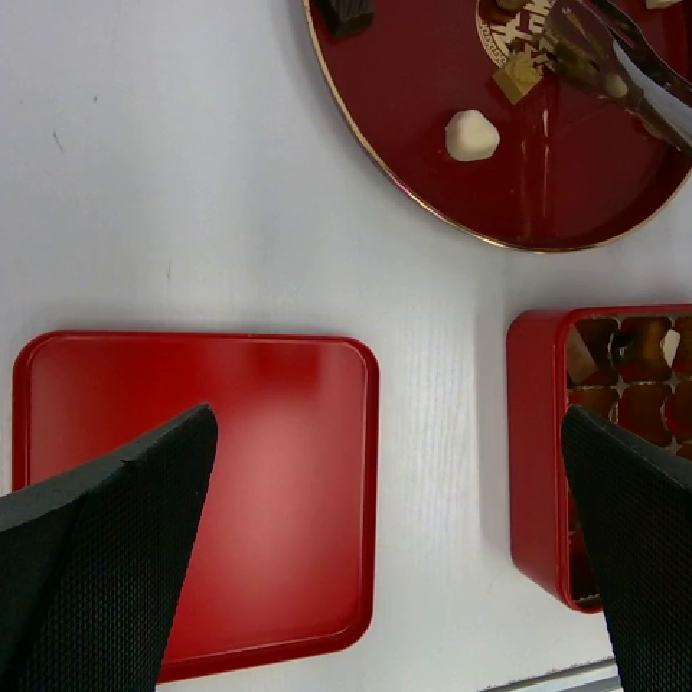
Moving the gripper 5 centimeters ahead, are its fingertips carried past the square red box seen at (532, 434)? Answer yes or no. Answer: no
which way should the square red box seen at (532, 434) move sideways to be horizontally centered in the image? one word please. Answer: left
If the robot picked up the flat red lid seen at (278, 490), which horizontal direction would it need to carry it to reach the square red box seen at (532, 434)? Answer: right
i'm wondering: would 11 centimeters forward take the fingertips past the flat red lid seen at (278, 490)? Answer yes or no. Answer: yes
